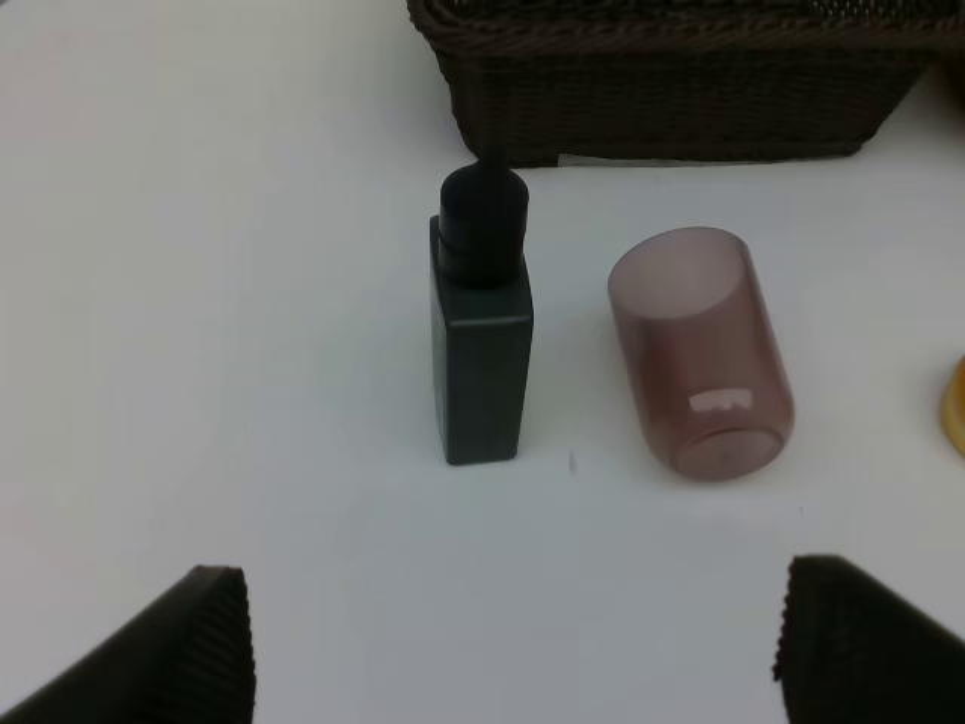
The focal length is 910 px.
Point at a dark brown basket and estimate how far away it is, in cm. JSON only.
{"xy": [597, 79], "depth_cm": 47.3}
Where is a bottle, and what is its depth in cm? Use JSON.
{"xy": [480, 279], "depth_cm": 32.3}
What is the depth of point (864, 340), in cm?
46.7
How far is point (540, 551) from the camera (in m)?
0.390
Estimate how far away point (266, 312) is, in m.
0.469
